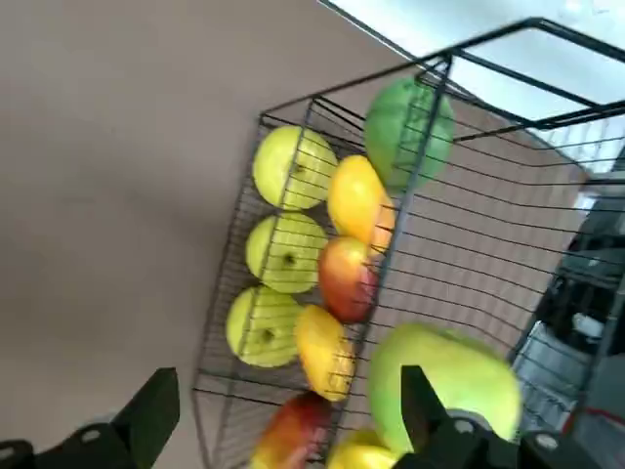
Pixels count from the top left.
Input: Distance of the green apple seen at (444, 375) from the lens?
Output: about 8.1 inches
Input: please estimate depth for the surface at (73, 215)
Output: about 20.7 inches
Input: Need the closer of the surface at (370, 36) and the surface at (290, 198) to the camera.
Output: the surface at (290, 198)
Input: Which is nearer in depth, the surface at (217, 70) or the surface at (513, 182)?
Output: the surface at (217, 70)
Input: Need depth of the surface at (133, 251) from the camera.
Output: about 21.4 inches
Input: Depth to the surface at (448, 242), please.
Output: about 24.3 inches
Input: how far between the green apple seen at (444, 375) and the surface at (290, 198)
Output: about 12.4 inches
